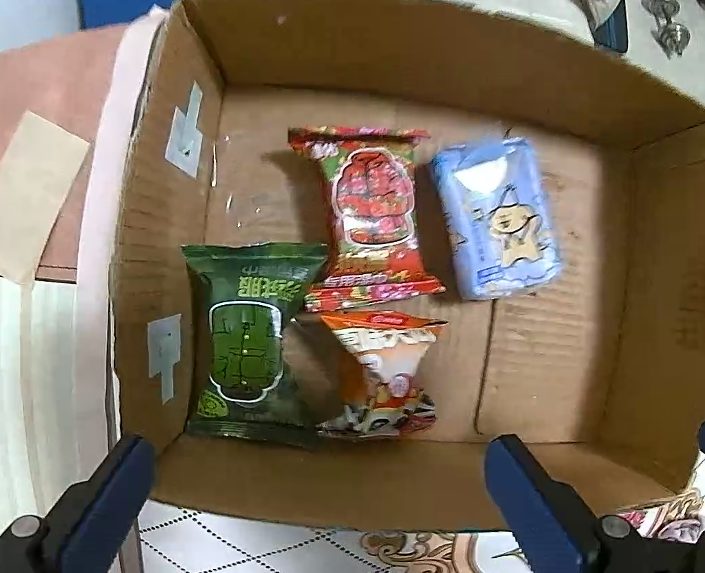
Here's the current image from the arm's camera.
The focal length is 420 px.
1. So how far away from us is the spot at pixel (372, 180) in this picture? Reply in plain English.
It's about 23.3 cm away.
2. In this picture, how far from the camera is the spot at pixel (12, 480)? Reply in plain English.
Looks like 25.7 cm.
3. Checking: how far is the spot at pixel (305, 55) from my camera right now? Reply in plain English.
22.2 cm, roughly.
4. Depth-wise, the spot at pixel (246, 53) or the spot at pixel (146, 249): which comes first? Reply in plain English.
The spot at pixel (146, 249).
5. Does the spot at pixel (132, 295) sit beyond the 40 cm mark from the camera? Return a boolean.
False
